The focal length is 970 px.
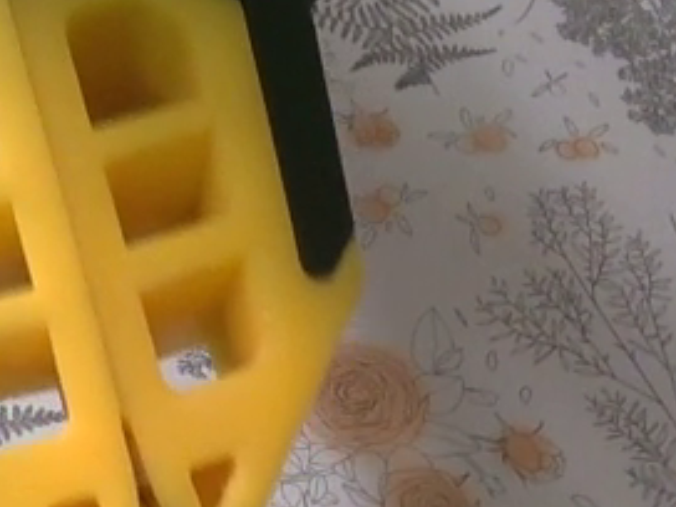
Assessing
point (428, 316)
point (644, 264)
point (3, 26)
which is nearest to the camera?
point (3, 26)

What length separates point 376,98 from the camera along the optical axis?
1.293ft

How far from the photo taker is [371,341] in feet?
1.063

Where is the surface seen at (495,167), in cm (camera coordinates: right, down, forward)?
(5.8, -3.1, 38.0)

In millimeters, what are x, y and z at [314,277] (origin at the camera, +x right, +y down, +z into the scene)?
(-2, 2, 94)

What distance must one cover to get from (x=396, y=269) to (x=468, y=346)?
1.47 inches

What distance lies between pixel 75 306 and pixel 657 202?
1.079ft

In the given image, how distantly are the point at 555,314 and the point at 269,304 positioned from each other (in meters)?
0.262

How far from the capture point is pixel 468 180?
374 millimetres

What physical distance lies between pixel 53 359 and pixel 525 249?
0.283 meters

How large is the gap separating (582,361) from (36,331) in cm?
27.1

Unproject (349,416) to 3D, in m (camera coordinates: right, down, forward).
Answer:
(0.003, 0.051, 0.305)

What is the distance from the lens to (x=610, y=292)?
35.2cm

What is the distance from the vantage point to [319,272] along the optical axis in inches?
3.70

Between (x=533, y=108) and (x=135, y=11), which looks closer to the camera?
(x=135, y=11)

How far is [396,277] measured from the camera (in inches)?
13.46

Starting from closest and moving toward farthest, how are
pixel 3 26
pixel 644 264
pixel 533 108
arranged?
pixel 3 26 < pixel 644 264 < pixel 533 108

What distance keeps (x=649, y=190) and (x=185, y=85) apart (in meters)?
0.321

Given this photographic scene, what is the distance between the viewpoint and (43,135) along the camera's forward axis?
0.083 metres

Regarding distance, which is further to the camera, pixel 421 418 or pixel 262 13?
pixel 421 418

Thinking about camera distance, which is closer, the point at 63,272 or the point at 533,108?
the point at 63,272

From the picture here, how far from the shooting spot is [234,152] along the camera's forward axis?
0.090m

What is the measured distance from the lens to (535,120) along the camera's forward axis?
0.398m
